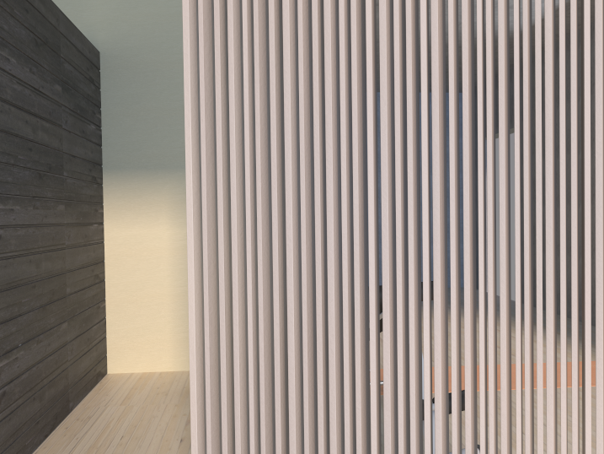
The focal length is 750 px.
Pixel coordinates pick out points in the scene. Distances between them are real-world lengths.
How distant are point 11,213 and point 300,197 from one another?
1.93 metres

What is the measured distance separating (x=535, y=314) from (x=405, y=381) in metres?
6.34

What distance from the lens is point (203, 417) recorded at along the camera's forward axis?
1.62 m

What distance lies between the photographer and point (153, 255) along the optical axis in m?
5.09

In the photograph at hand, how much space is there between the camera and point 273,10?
1593 mm

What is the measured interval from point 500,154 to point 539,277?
288 millimetres

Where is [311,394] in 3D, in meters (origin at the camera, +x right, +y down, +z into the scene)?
(0.02, 0.36, 1.62)

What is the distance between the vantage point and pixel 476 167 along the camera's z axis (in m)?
10.3

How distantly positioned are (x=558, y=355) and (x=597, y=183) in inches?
158

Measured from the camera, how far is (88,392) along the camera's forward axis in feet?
14.8

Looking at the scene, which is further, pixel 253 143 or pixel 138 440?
pixel 138 440

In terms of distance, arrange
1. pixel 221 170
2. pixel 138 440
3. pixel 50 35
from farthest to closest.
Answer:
pixel 50 35 > pixel 138 440 > pixel 221 170

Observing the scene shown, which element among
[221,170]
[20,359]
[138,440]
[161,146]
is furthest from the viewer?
[161,146]

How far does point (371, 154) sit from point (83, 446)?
245 centimetres

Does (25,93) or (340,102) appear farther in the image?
(25,93)

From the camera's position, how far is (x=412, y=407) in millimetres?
1626

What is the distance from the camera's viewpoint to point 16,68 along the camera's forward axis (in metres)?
3.26

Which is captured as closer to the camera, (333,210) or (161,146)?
(333,210)

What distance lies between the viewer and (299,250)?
1631mm

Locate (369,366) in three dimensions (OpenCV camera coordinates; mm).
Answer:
(152, 313, 1668)

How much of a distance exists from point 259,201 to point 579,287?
6.09m

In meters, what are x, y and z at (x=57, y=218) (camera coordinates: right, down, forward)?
(-1.24, -0.04, 3.88)

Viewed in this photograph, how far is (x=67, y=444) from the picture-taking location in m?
3.49
